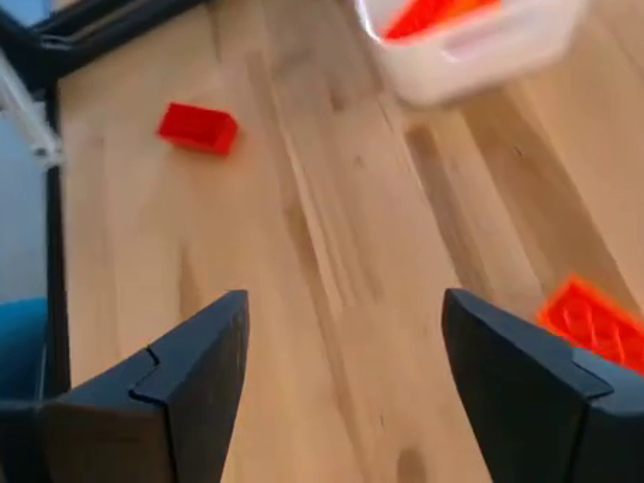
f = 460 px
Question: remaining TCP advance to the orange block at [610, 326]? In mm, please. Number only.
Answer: 113

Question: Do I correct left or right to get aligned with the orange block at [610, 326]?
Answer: right

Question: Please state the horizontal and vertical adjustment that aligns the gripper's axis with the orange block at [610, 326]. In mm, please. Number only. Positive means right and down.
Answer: (151, 78)

